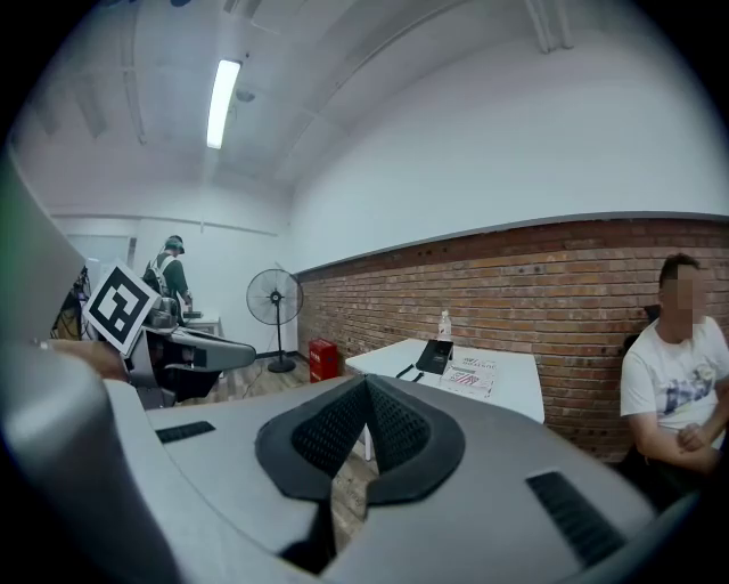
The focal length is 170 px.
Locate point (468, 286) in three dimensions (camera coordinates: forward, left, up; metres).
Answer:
(0.960, -0.625, 0.024)

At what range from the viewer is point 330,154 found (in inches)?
78.38

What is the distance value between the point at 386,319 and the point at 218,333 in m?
2.346

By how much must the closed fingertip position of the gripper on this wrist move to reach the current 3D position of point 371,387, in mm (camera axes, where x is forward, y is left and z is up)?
(-9, -10, -6)

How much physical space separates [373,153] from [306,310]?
7.353 feet

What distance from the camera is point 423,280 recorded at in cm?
119.1

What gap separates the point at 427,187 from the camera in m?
1.004

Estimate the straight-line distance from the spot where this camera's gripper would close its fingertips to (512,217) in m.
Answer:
1.010

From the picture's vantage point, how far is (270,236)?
8.920ft

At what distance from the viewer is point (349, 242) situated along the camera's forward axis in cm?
159.9

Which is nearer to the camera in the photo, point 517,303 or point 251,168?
point 517,303

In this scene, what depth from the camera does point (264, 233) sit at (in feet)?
8.687

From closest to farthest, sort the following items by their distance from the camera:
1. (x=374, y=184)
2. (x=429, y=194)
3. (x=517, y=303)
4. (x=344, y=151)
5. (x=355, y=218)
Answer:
(x=517, y=303) < (x=429, y=194) < (x=374, y=184) < (x=355, y=218) < (x=344, y=151)

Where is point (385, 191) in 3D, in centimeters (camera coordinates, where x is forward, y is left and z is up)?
(127.5, -15.7, 80.7)

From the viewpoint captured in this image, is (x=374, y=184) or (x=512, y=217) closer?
(x=512, y=217)

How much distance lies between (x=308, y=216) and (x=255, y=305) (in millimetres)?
1505

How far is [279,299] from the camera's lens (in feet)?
7.625

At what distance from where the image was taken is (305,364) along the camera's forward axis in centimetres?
251.8

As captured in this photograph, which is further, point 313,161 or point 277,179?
point 277,179

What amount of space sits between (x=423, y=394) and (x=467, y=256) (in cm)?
109.9

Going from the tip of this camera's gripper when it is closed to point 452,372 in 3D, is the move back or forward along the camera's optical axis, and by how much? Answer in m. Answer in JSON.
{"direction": "forward", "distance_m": 0.463}

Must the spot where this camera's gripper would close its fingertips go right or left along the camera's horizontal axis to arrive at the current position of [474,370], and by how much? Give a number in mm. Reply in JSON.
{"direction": "right", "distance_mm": 422}

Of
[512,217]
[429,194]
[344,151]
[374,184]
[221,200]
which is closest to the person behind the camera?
[512,217]

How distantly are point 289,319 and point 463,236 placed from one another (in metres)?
2.575

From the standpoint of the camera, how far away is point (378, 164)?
133.1 cm

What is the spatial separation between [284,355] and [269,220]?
2407 millimetres

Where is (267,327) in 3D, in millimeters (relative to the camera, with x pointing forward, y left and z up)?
(2650, 1675, -627)
